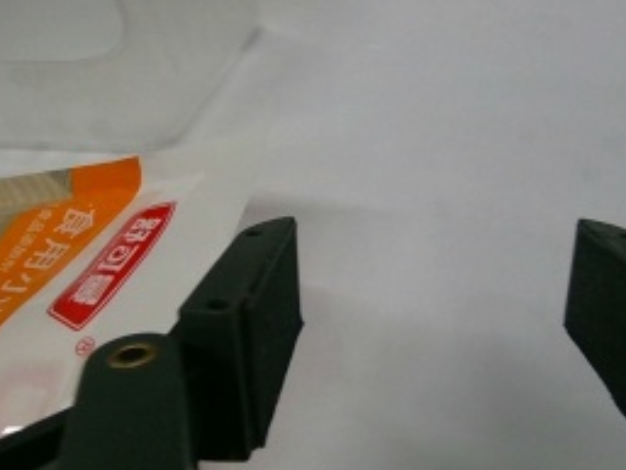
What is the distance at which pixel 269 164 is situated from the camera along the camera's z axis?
0.241 m

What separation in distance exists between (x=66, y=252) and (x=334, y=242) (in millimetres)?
89

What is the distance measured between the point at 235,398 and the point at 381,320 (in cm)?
10.4

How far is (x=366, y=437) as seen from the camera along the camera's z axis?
150mm

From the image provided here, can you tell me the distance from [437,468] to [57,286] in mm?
123

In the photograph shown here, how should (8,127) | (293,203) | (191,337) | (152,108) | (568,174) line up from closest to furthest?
(191,337)
(568,174)
(293,203)
(152,108)
(8,127)

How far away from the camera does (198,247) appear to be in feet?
0.525

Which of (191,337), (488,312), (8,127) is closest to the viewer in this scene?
(191,337)

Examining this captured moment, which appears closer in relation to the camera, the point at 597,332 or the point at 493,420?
the point at 597,332

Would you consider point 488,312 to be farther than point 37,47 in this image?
No

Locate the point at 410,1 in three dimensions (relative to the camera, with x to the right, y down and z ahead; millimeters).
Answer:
(58, -139, 310)

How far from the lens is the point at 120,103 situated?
0.240 m

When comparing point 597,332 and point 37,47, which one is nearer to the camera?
point 597,332

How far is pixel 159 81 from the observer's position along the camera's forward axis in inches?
9.55

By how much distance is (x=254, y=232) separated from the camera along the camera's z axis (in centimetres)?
9.9

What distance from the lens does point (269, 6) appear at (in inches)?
13.57

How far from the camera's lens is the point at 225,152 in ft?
0.636

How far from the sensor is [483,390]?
149 mm

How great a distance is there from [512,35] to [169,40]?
168 mm

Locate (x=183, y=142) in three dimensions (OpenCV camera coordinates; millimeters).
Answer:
(-61, -44, 266)

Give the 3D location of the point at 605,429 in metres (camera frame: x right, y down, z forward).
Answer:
(0.079, 0.053, 0.133)

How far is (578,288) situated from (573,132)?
0.463 ft

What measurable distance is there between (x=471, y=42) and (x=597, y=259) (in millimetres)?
213
